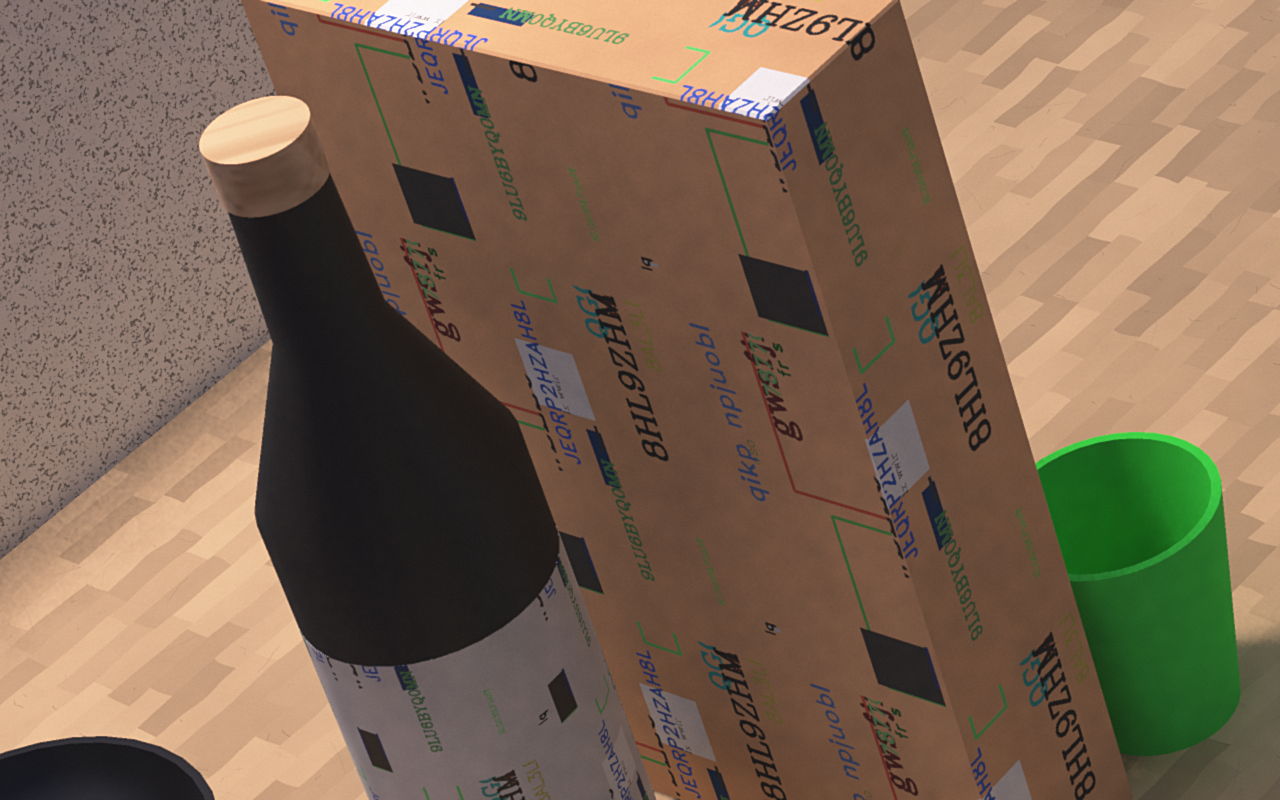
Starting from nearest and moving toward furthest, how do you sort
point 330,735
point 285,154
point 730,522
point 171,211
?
point 285,154
point 730,522
point 330,735
point 171,211

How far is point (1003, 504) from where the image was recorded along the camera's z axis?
1.378 meters

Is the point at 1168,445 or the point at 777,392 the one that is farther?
the point at 1168,445

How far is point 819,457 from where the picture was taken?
1.347 metres

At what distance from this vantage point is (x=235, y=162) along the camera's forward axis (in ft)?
4.215

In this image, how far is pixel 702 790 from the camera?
4.918 feet

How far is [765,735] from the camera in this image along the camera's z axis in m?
1.455

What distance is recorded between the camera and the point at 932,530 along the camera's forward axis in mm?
1357

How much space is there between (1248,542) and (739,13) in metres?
0.310

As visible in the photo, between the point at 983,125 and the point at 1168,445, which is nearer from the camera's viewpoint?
the point at 1168,445

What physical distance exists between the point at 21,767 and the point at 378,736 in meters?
0.222

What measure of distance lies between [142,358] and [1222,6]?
0.400 m

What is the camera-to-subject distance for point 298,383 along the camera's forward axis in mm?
1323

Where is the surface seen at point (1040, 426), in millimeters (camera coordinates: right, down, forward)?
(128, 9, 1612)

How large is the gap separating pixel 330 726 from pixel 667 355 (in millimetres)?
273

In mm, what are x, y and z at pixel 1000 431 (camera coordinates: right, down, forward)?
(98, 9, 1370)

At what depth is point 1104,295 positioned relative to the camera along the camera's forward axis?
1.659 m
